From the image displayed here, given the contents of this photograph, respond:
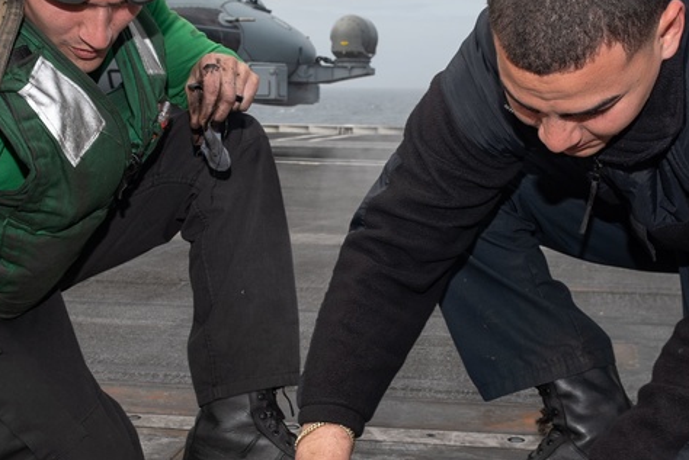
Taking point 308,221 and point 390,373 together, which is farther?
point 308,221

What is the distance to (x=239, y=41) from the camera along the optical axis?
13038mm

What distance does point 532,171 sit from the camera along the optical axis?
265 cm

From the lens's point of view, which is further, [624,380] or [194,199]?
[624,380]

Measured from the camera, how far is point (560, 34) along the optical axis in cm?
182

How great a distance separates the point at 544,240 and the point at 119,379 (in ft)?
5.50

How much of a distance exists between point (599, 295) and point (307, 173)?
6.07m

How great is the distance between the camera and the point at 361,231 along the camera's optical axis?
7.95 ft

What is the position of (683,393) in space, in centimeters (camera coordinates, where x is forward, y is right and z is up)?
(199, 59, -28)

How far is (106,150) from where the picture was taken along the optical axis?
2.42 meters

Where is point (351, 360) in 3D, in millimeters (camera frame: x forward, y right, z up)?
(2318, 13, -262)

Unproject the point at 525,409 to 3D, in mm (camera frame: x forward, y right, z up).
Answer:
(3555, 557, -554)

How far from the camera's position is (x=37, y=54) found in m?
2.30

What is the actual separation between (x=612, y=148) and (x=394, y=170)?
0.48 m

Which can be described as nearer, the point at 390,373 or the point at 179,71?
the point at 390,373

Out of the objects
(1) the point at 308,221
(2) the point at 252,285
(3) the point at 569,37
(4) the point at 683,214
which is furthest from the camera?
(1) the point at 308,221

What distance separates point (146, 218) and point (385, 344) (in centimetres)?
85

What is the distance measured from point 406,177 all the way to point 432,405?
4.64 ft

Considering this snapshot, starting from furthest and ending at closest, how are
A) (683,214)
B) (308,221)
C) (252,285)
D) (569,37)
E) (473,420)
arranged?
1. (308,221)
2. (473,420)
3. (252,285)
4. (683,214)
5. (569,37)

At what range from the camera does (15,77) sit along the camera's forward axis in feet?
7.34

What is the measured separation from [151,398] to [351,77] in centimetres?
1157

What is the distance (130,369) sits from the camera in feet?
13.3

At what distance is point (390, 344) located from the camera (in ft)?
7.83
